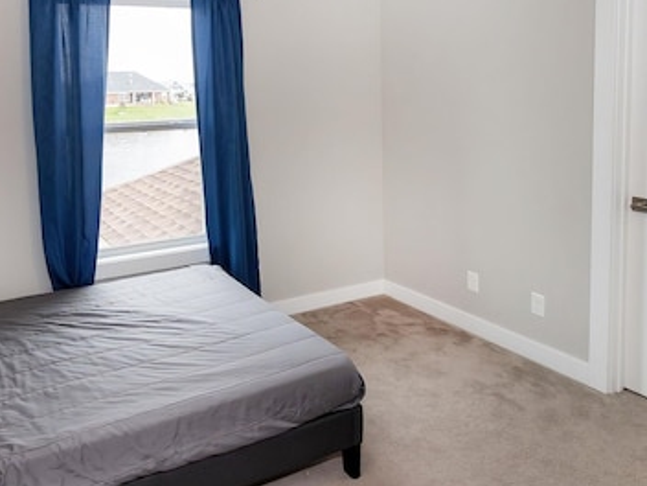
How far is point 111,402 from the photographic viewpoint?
2.18 metres

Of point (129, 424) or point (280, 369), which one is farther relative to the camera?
point (280, 369)

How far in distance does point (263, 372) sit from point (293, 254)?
6.54ft

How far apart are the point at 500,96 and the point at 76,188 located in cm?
241

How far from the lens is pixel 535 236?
367cm

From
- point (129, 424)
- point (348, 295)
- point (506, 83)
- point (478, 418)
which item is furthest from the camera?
point (348, 295)

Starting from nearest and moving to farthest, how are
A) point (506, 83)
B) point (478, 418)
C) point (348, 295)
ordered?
point (478, 418), point (506, 83), point (348, 295)

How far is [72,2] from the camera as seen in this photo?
319 cm

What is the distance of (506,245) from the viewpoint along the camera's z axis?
3.85 meters

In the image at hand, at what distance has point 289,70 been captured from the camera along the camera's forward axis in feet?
13.6

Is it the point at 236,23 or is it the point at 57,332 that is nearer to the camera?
the point at 57,332

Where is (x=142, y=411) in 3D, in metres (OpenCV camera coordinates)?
(-0.62, 0.57, 2.11)

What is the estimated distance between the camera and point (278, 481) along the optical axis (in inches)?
101

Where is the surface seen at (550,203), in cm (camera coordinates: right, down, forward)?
(117, -21, 356)

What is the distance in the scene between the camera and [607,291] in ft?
10.9

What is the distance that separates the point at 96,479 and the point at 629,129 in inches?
109

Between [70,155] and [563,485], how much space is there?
2.74 meters

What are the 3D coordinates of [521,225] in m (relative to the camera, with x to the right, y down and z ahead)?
(1.08, -0.10, 3.75)

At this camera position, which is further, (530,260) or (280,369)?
(530,260)

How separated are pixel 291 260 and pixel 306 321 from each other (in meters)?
0.42

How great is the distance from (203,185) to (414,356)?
1.60 m

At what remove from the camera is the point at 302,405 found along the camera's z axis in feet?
7.81

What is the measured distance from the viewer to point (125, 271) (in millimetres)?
3750
